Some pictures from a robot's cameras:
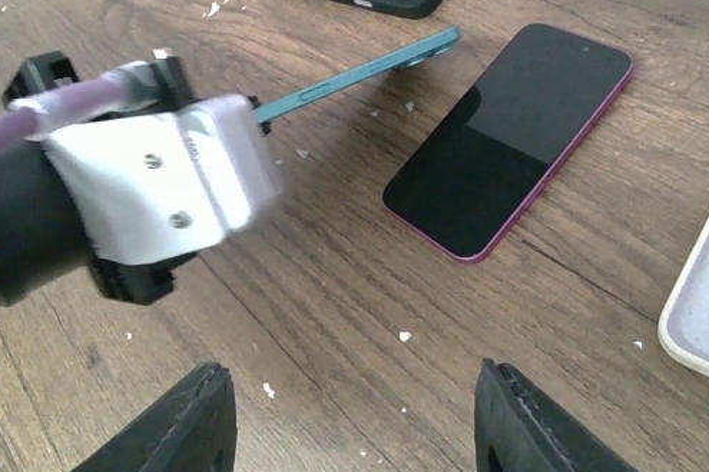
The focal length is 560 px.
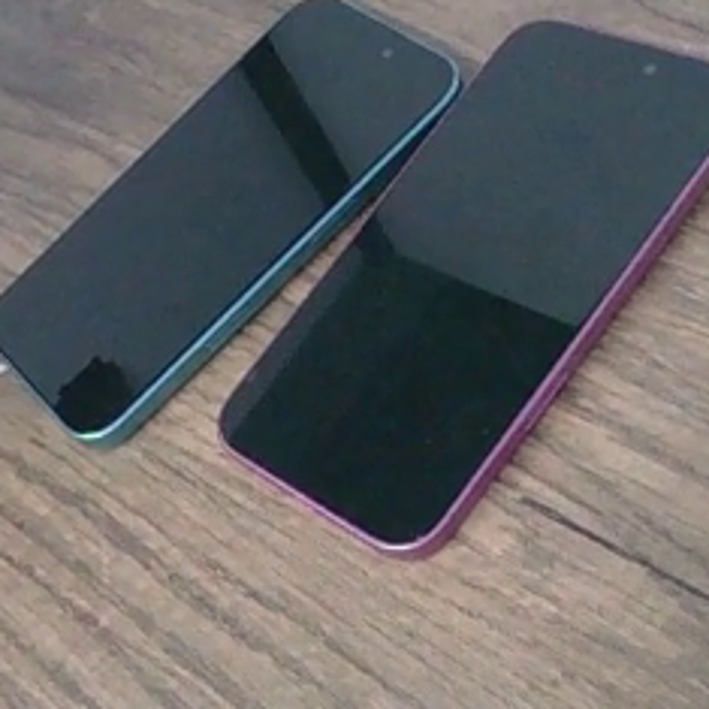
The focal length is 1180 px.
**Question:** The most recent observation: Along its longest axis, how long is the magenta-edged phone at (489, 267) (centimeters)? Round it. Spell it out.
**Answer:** fifteen centimetres

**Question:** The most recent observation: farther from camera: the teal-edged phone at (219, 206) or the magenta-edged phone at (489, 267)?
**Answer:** the teal-edged phone

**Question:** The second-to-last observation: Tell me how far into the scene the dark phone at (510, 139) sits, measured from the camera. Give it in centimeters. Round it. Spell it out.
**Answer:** thirty centimetres

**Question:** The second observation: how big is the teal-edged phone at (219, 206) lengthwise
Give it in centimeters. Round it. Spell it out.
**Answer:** fifteen centimetres

